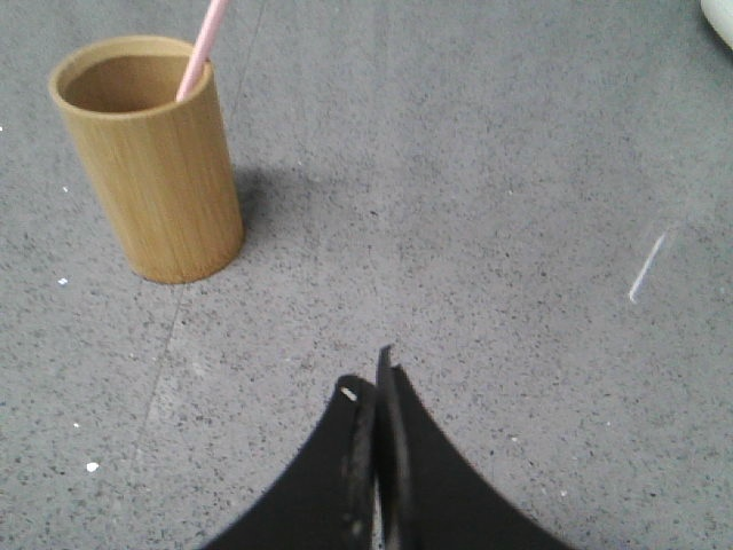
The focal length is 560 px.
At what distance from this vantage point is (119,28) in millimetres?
591

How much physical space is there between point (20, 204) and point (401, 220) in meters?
0.28

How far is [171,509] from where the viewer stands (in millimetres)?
281

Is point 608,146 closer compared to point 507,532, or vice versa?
point 507,532

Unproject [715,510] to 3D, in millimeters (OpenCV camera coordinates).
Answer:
(175, 124, 282)

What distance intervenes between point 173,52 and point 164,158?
71 mm

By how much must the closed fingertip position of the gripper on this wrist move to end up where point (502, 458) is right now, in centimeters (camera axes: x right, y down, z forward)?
(7.0, 7.2, 18.2)

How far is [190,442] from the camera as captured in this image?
30.3 centimetres

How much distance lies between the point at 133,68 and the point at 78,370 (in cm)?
17.8

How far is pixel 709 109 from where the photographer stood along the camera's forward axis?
50.6 cm

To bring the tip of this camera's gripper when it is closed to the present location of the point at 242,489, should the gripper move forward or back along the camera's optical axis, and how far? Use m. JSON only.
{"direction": "forward", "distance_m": 0.170}

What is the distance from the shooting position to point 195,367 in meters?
0.33

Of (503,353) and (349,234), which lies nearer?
(503,353)

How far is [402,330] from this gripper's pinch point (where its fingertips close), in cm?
23.5

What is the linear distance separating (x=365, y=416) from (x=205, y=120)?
0.25 m

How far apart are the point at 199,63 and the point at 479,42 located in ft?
1.19

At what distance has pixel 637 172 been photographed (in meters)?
0.45

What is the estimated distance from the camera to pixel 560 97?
0.52m

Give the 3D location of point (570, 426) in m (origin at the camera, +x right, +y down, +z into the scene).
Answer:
(0.114, 0.090, 0.310)

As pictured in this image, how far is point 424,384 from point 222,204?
16.3 centimetres

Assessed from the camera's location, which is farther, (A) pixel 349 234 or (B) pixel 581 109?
(B) pixel 581 109

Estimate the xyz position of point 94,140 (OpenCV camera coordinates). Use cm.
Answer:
(-13.4, -6.0, 28.4)

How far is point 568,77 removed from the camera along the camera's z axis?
0.54m

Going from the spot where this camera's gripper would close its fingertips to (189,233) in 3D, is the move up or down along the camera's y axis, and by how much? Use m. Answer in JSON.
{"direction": "up", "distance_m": 0.049}

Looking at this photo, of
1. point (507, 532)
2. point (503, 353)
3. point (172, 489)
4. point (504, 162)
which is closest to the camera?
point (507, 532)

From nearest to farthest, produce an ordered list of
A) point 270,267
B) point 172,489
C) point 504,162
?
point 172,489 < point 270,267 < point 504,162

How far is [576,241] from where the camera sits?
0.40 m
